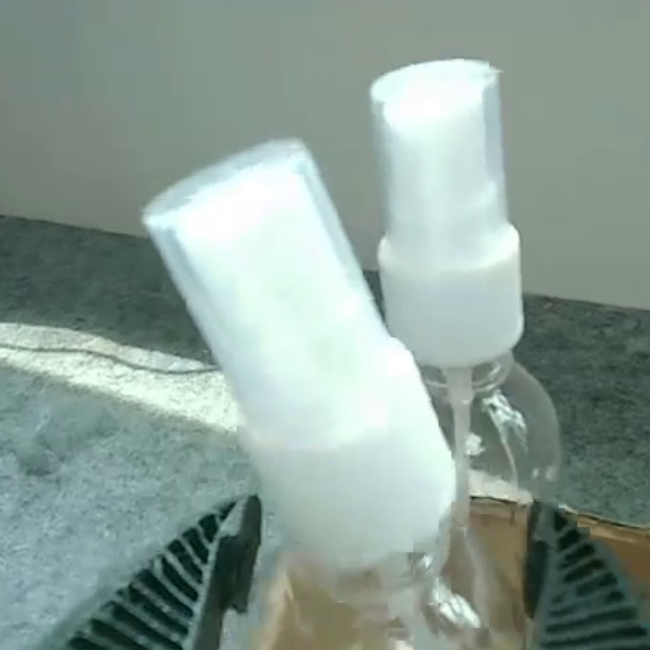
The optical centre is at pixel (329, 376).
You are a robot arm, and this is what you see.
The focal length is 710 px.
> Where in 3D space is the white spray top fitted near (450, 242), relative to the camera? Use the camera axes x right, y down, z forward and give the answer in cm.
(1.7, -1.9, 10.1)
